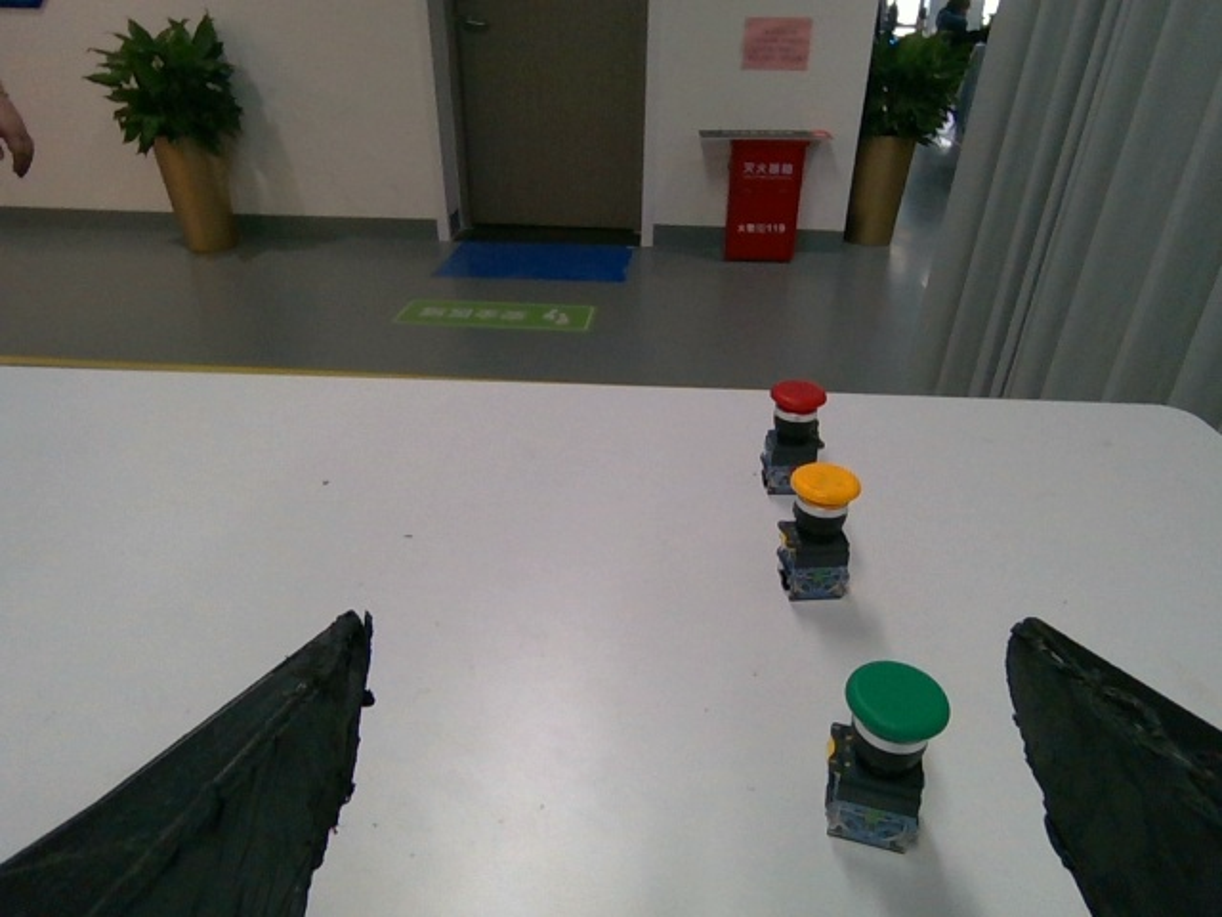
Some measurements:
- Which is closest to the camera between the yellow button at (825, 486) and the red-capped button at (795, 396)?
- The yellow button, by the look of it.
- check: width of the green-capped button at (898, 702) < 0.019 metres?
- no
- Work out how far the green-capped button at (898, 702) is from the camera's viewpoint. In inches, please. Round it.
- Looks like 11 inches.
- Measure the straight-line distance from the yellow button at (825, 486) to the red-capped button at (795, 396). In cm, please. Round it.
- My estimate is 12 centimetres.
